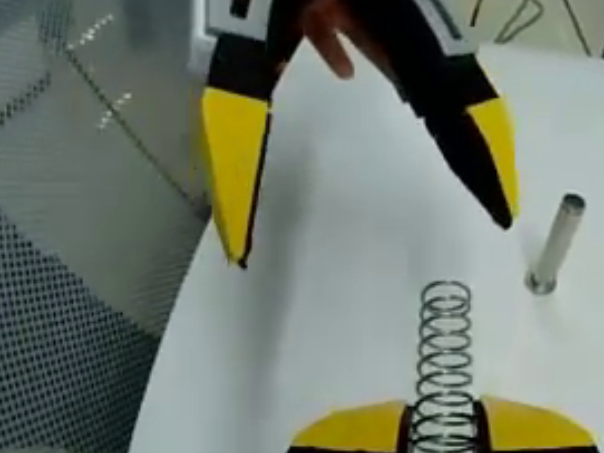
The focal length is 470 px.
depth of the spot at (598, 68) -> 42.1 centimetres
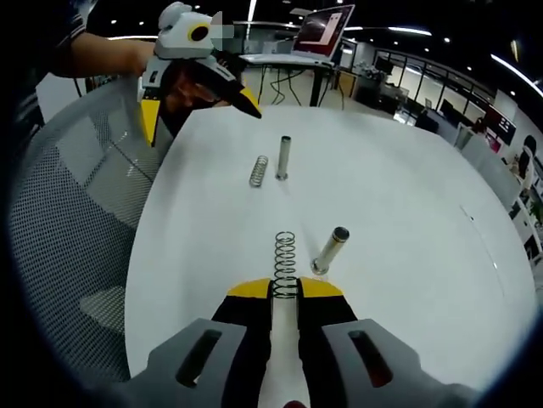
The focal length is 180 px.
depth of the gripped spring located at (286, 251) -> 16.6 centimetres
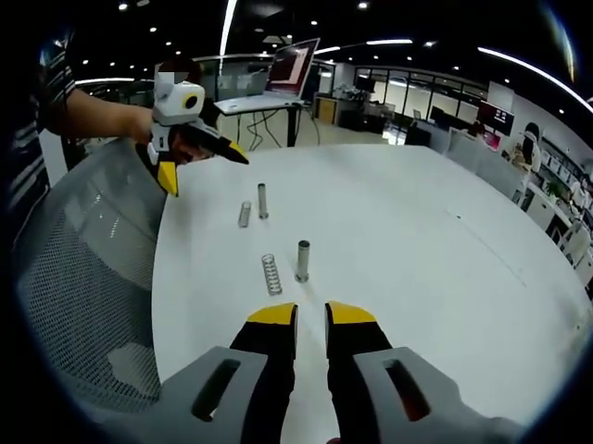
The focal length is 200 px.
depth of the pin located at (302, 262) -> 20.3 centimetres
